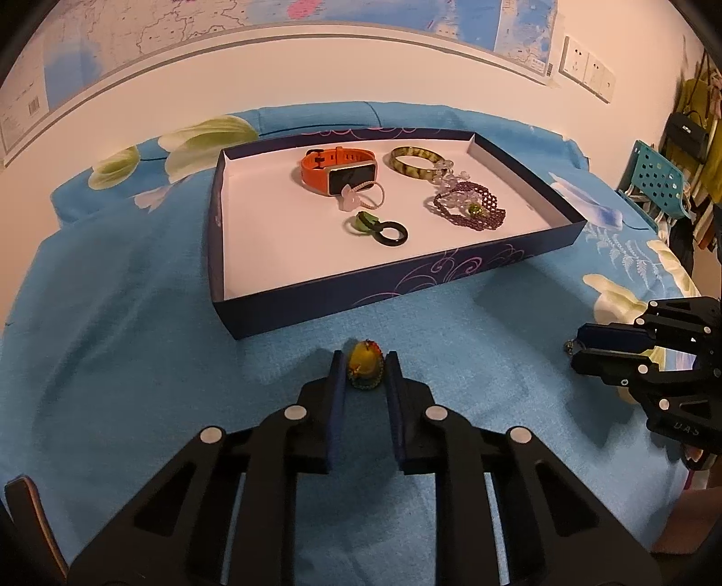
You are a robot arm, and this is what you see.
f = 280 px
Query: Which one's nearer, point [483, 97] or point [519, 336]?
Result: Point [519, 336].
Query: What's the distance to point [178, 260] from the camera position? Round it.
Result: Around 16cm.
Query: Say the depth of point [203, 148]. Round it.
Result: Around 25cm.
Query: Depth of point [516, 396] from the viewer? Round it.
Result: Around 12cm.
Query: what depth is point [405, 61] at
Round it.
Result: Around 26cm.
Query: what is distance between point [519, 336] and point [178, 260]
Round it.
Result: Around 22cm.
